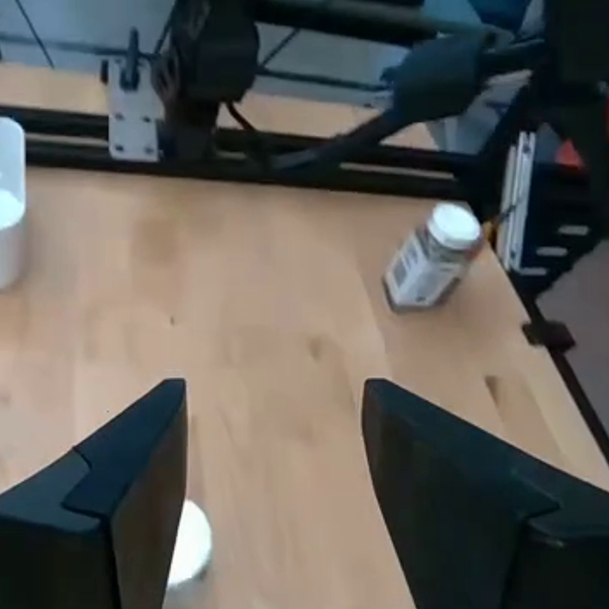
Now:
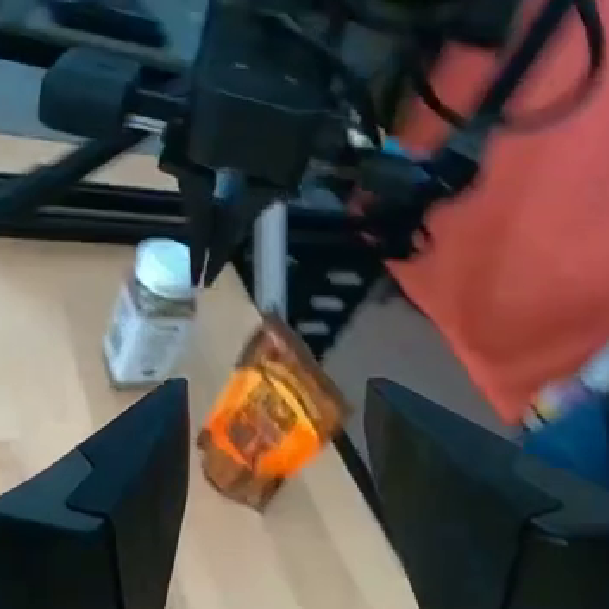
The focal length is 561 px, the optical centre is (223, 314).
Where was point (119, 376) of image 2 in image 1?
[397, 300]
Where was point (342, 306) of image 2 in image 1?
[565, 254]
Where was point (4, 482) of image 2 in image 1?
[331, 366]
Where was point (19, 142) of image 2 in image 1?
[306, 104]
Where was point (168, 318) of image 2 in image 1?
[447, 262]
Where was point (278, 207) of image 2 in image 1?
[529, 171]
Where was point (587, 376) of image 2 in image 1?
out of view
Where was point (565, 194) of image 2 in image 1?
out of view
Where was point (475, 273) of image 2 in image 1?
out of view
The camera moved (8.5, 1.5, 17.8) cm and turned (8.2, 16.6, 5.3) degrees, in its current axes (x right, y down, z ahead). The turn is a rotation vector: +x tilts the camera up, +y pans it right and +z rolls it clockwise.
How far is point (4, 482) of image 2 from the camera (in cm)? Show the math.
In image 1: (331, 366)
Lens distortion: small
With the camera's turn undone = (331, 366) rotated by (-8.2, -16.6, -5.3) degrees = (176, 445)
Disparity in x = 176 - 4 = 172 px
Pixels from centre = 176 - 223 = -47 px
Depth = (focal length * move right - pixels from centre * move ahead) / disparity = (561 * 8.5 - (-47) * 17.8) / 172 = (4768.5 - (-836.6)) / 172 = 5605.1 / 172 = 32.6 cm
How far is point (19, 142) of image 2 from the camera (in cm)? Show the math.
In image 1: (306, 104)
Lens distortion: small
With the camera's turn undone = (306, 104) rotated by (-8.2, -16.6, -5.3) degrees = (127, 192)
Disparity in x = 127 - 19 = 108 px
Pixels from centre = 127 - 223 = -96 px
Depth = (focal length * move right - pixels from centre * move ahead) / disparity = (561 * 8.5 - (-96) * 17.8) / 108 = (4768.5 - (-1708.8)) / 108 = 6477.3 / 108 = 60.0 cm
